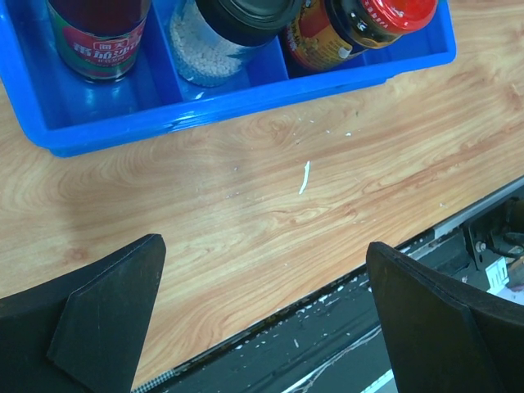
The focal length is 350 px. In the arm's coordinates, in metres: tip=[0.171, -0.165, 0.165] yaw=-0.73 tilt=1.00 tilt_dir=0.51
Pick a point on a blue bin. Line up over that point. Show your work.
Blue bin: at (127, 119)
Spot straight below the gripper: (178, 230)
Error right in the picture ≈ -0.050 m
Error up in the picture ≈ 0.064 m
Picture right, in the arm's axes = (cos(yaw), sin(yaw)) = (cos(-0.73), sin(-0.73)) = (0.745, -0.667)
Picture up, in the arm's axes = (-sin(yaw), cos(yaw)) = (0.667, 0.745)
Move = error right · picture right + error up · picture up = -0.050 · (0.745, -0.667) + 0.064 · (0.667, 0.745) = (0.005, 0.081) m
New position = tip + move = (0.171, -0.165) + (0.005, 0.081) = (0.176, -0.084) m
Distance to move = √(0.005² + 0.081²) = 0.081 m
Lined up before the move (within 0.02 m)? 0.081 ≥ 0.02, so no
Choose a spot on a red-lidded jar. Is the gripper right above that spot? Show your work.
Red-lidded jar: at (339, 28)
Spot straight below the gripper: (178, 230)
Error right in the picture ≈ 0.075 m
Error up in the picture ≈ 0.135 m
Picture right, in the arm's axes = (cos(yaw), sin(yaw)) = (cos(-0.73), sin(-0.73)) = (0.745, -0.667)
Picture up, in the arm's axes = (-sin(yaw), cos(yaw)) = (0.667, 0.745)
Move = error right · picture right + error up · picture up = 0.075 · (0.745, -0.667) + 0.135 · (0.667, 0.745) = (0.146, 0.051) m
New position = tip + move = (0.171, -0.165) + (0.146, 0.051) = (0.317, -0.114) m
Distance to move = √(0.146² + 0.051²) = 0.155 m
Lined up (within 0.02 m)? 0.155 ≥ 0.02, so no
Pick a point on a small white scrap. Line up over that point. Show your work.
Small white scrap: at (308, 165)
Spot straight below the gripper: (178, 230)
Error right in the picture ≈ 0.125 m
Error up in the picture ≈ 0.062 m
Picture right, in the arm's axes = (cos(yaw), sin(yaw)) = (cos(-0.73), sin(-0.73)) = (0.745, -0.667)
Picture up, in the arm's axes = (-sin(yaw), cos(yaw)) = (0.667, 0.745)
Move = error right · picture right + error up · picture up = 0.125 · (0.745, -0.667) + 0.062 · (0.667, 0.745) = (0.134, -0.037) m
New position = tip + move = (0.171, -0.165) + (0.134, -0.037) = (0.305, -0.202) m
Distance to move = √(0.134² + (-0.037)²) = 0.139 m
Lined up before the move (within 0.02 m)? 0.139 ≥ 0.02, so no
